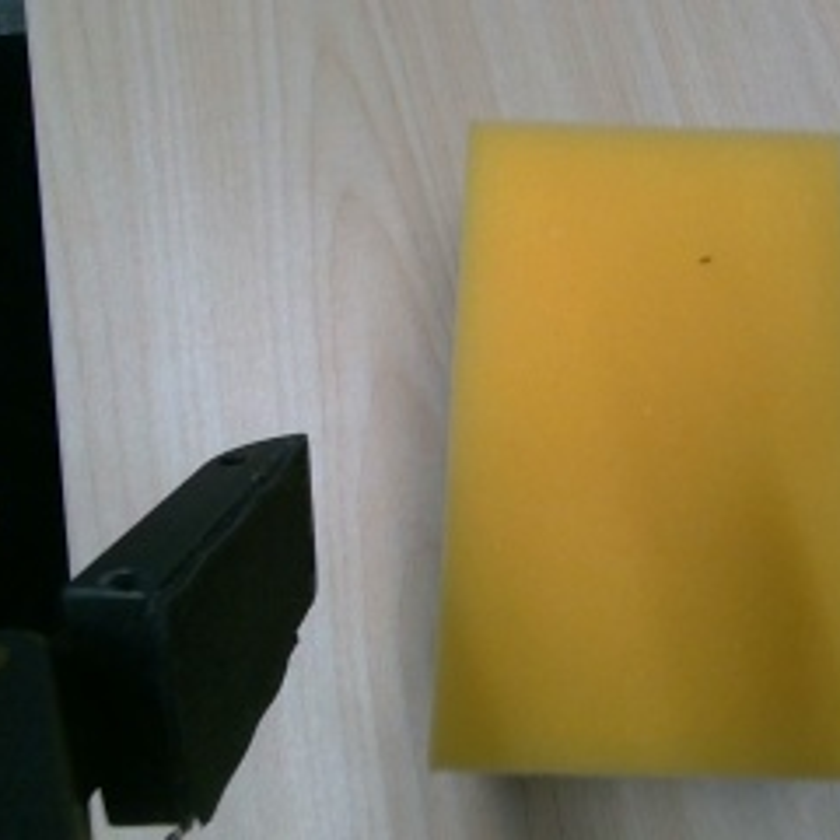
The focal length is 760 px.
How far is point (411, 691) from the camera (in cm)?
14.5
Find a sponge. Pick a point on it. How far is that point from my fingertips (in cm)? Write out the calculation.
Where the fingertips would meet: at (587, 463), depth ≈ 11.2 cm
Sponge: at (659, 649), depth ≈ 11.4 cm
Forward = object depth − fingertip depth = 11.4 − 11.2 = 0.2 cm
Right of the fingertips ≈ 1.1 cm
Down from the fingertips ≈ 2.8 cm
Straight-line distance = √(forward² + right² + down²) = √(0.2² + 1.1² + 2.8²) = 3.0 cm
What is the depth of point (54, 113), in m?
0.178
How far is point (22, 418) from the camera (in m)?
0.264
